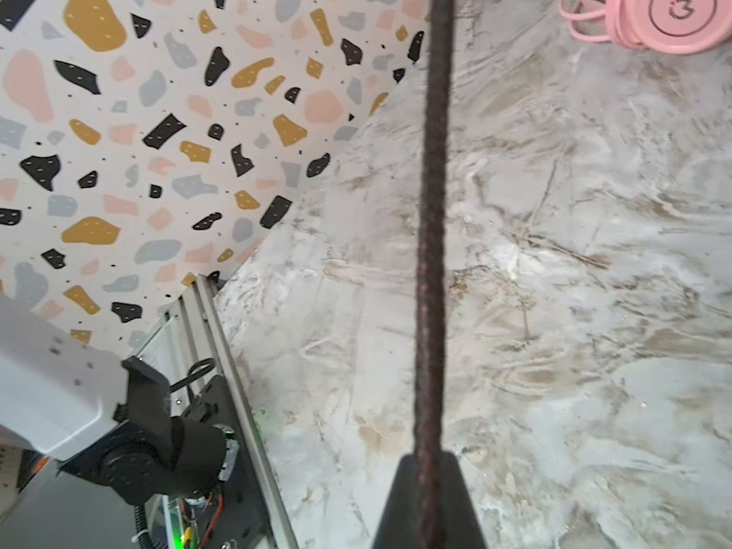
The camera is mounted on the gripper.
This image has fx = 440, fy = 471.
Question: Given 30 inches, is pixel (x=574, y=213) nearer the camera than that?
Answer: Yes.

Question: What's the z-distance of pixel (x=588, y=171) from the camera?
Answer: 14.8 inches.

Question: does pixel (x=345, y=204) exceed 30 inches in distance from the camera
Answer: No.

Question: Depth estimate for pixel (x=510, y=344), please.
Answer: 14.0 inches.

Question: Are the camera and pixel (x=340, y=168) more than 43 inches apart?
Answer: No.

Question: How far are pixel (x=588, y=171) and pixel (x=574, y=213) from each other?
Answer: 1.7 inches.

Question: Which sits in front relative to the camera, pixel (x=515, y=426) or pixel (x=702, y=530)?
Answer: Pixel (x=702, y=530).

